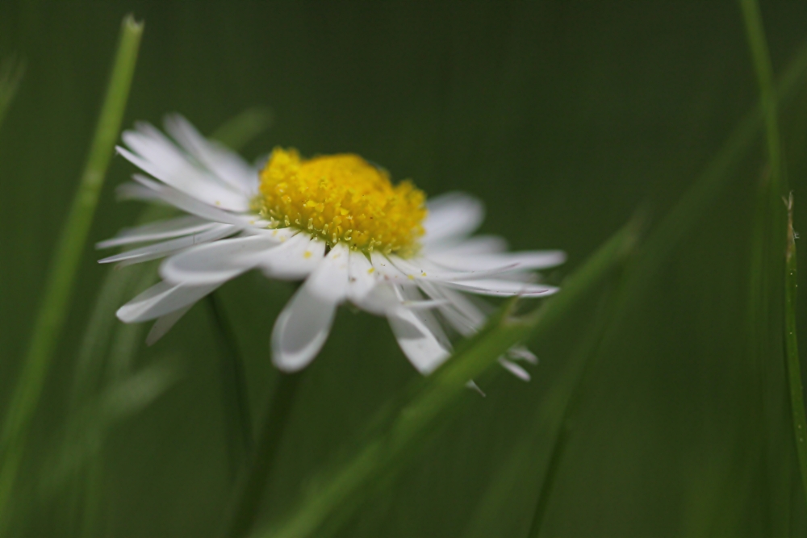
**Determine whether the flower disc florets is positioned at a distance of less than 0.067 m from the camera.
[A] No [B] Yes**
[B] Yes

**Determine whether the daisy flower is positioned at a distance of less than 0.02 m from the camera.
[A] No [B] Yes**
[A] No

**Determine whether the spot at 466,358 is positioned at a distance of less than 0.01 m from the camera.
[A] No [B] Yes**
[A] No

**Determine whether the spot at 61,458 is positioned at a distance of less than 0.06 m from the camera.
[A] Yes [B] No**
[A] Yes

